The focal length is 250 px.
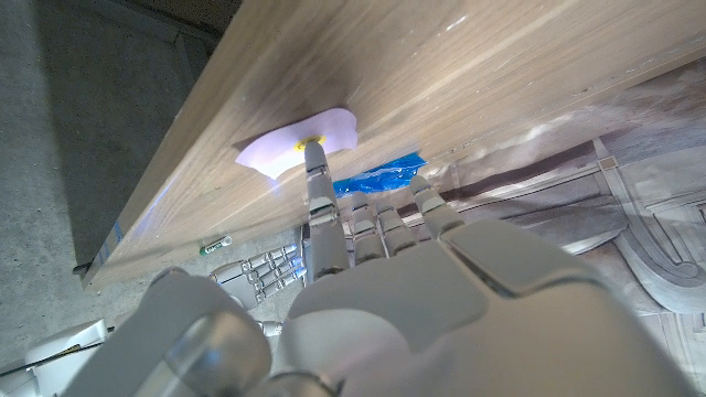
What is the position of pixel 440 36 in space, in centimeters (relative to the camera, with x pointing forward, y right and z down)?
(10.9, 4.1, -6.8)

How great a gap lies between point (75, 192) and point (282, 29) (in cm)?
104.3

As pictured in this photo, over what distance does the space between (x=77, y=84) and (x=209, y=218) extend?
927mm

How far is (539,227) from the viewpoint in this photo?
0.615 metres

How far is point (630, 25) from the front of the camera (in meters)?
0.177

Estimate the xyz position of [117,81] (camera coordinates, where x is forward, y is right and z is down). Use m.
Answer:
(0.885, -0.825, -0.405)

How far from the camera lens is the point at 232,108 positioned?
108 mm

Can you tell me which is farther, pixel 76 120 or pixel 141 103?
pixel 141 103

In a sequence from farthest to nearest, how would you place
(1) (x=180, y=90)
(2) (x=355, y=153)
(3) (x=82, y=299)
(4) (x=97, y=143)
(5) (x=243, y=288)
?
(1) (x=180, y=90) > (4) (x=97, y=143) > (3) (x=82, y=299) > (5) (x=243, y=288) > (2) (x=355, y=153)

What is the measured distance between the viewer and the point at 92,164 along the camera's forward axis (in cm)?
78.8

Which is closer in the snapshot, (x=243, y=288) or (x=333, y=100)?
(x=333, y=100)

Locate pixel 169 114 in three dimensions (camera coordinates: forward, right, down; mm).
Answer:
(992, -716, -332)

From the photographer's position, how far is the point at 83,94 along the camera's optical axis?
0.805 m

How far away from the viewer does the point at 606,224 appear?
55.8 centimetres

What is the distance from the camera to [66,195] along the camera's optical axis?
28.75 inches

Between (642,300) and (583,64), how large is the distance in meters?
0.592

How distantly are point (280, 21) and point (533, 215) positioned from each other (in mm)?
746

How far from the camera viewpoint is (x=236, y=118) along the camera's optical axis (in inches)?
4.60

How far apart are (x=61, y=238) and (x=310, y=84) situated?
1002mm

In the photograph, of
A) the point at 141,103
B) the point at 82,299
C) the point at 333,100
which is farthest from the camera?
the point at 141,103

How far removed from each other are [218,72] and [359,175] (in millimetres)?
285

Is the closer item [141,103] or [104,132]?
[104,132]

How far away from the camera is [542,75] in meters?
0.218
